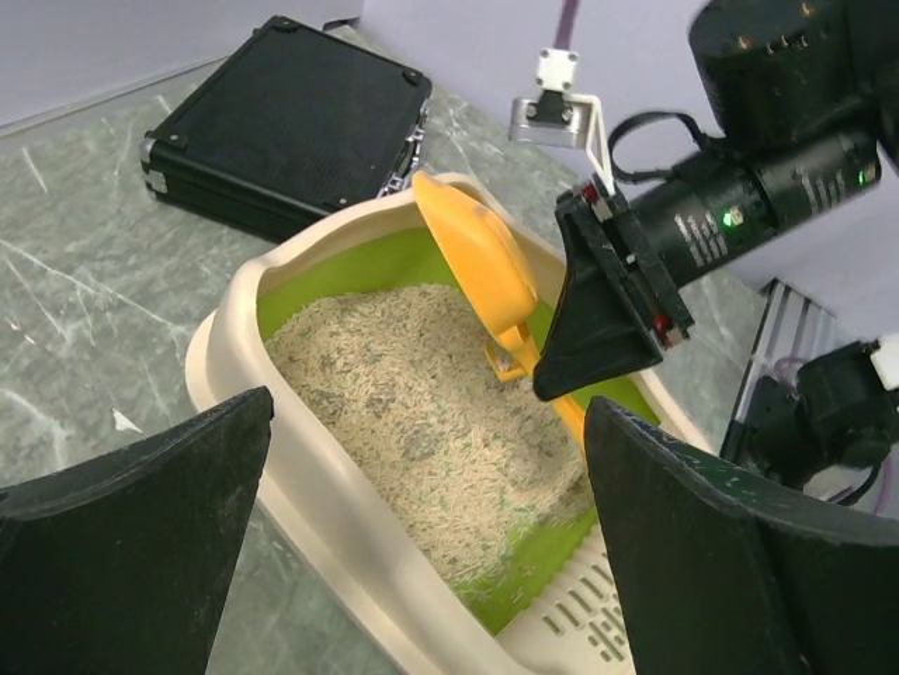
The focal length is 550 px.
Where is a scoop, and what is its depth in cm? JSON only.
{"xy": [485, 259], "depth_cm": 29.1}
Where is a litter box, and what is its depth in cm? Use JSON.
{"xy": [556, 625], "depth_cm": 31.6}
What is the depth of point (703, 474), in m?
0.09
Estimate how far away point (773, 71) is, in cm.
21.8
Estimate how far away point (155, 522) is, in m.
0.09
